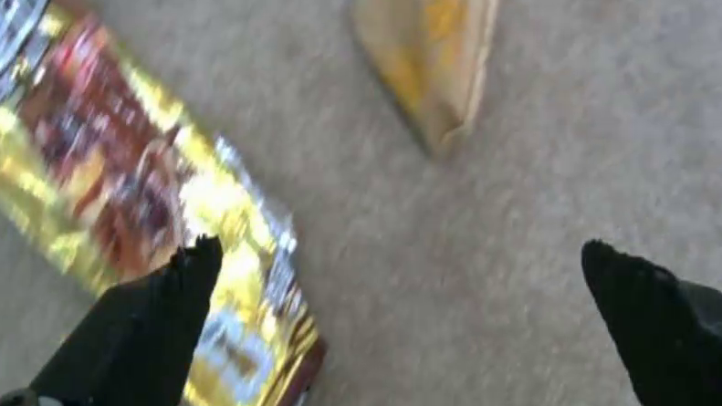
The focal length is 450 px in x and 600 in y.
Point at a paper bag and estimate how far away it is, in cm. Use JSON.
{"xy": [432, 26], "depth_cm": 19.1}
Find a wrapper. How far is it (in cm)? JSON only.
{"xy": [103, 143], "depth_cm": 18.1}
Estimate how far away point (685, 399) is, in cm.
8.7
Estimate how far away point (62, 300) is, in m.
0.174
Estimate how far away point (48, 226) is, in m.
0.169
